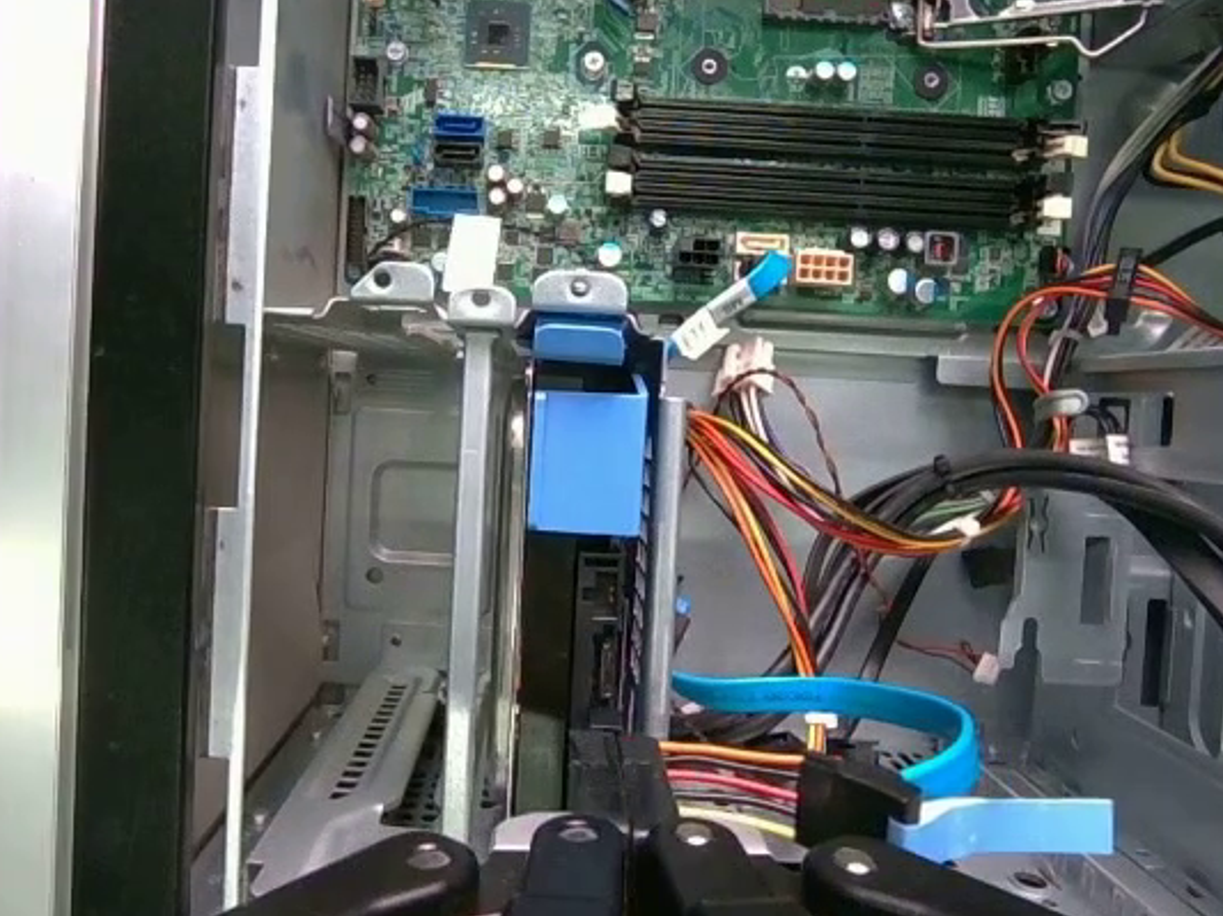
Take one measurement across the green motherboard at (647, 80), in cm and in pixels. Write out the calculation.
Real span ~ 24.1 cm
Edges: (352, 70), (1074, 96)
Span in pixels = sqrt((1074 - 352)**2 + (96 - 70)**2) = 722 px
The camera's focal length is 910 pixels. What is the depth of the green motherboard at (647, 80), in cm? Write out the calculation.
Depth = focal length * real span / span in pixels = 910 * 24.1 / 722 = 30.4 cm
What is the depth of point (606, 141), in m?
0.303
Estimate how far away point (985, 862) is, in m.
0.236
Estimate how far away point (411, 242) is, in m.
0.303
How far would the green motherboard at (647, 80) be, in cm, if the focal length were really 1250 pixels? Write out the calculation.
Depth = focal length * real span / span in pixels = 1250 * 24.1 / 722 = 41.7 cm
